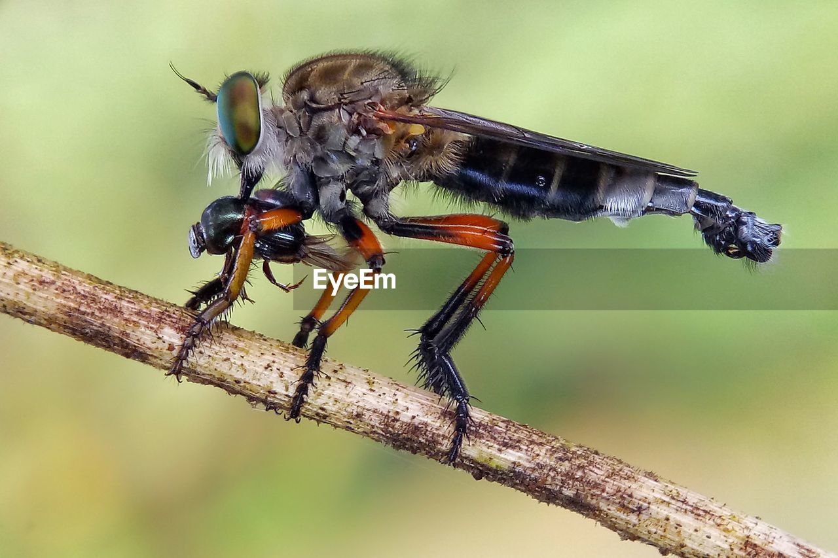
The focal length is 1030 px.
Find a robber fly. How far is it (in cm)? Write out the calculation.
Position in the image: (387, 152)
Endpoints: (211, 169), (777, 228)
Size in the image = √((777 - 211)² + (228 - 169)²) = 569 px
Physical size ≈ 2.0 cm
Distance from the camera = focal length × physical size / size in the image = 1030 × 2.0 / 569 = 3.6 cm
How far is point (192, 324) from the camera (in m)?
0.029
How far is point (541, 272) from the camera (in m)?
0.045
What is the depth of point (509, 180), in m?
0.037
